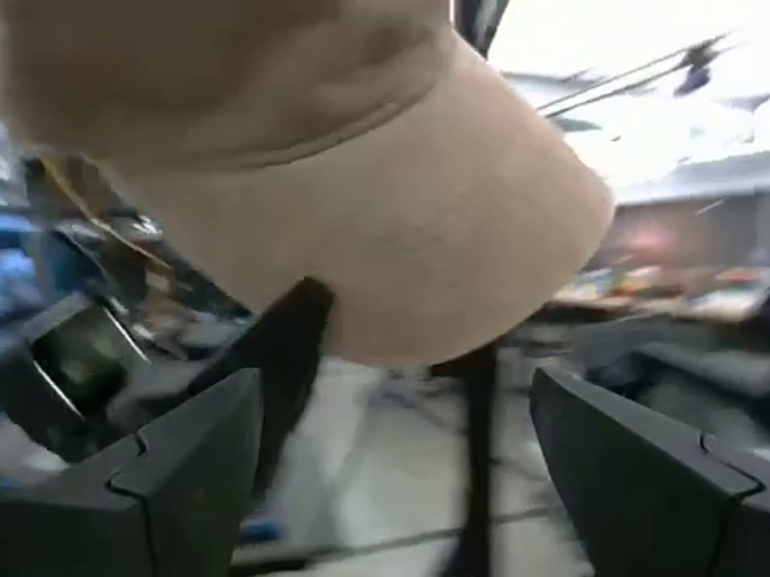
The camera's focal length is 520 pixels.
what correction lines the end effector up with the hat? horizontal and vertical
(Unit: centimetres) -> 1.4 cm left / 4.2 cm up
Which way in the onboard image, up or down, gets the tool pointing at the tan brim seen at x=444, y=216? -> up
Along the direction of approach, how far does the tan brim lie ahead of the tips, in centimetres? -> roughly 5.8 cm
How far do the fingertips need to slide left or right to match up with the tan brim, in centimetres? -> 1.9 cm right
Would the hat remain out ahead of the end effector after it moves 4 cm forward? -> yes
